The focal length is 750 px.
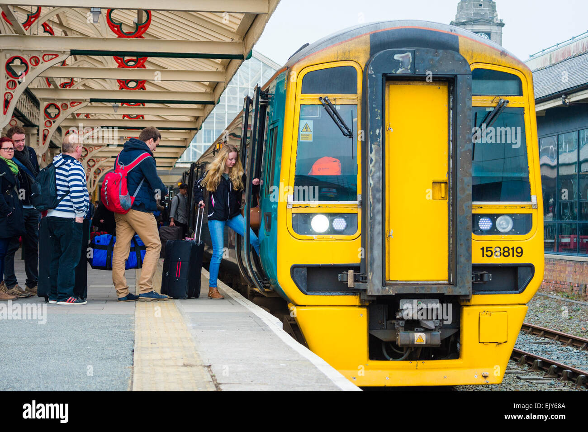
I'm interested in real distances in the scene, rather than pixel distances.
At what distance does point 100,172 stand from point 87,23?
1471 centimetres

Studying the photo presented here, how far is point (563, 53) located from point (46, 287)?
3073 cm

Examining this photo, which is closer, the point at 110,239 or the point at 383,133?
the point at 383,133

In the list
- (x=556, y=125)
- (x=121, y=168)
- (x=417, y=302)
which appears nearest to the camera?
(x=417, y=302)

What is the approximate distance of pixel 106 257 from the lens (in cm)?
815

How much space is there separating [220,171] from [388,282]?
2806 millimetres

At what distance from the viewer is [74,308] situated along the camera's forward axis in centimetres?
729

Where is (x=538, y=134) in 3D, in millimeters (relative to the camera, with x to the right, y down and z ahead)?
(6276, -2086, 19266)

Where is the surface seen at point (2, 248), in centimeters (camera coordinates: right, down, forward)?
(-302, 33, 780)

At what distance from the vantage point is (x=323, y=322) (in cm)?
588

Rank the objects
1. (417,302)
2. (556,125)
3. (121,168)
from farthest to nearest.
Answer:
(556,125) > (121,168) > (417,302)

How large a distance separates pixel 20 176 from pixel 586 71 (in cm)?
1460

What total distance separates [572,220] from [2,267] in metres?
14.0

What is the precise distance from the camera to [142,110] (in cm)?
1941

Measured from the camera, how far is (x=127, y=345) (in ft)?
17.0

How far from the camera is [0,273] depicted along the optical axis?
7801 mm

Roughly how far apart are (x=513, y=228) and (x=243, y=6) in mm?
5051

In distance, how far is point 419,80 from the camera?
6008 millimetres

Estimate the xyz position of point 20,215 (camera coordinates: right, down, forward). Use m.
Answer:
(-2.88, -0.01, 7.93)

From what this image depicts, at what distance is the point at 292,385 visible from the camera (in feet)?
13.0

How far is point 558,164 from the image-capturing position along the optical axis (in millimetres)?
18562

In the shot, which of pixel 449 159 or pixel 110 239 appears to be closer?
pixel 449 159

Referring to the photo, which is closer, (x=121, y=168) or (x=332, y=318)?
(x=332, y=318)
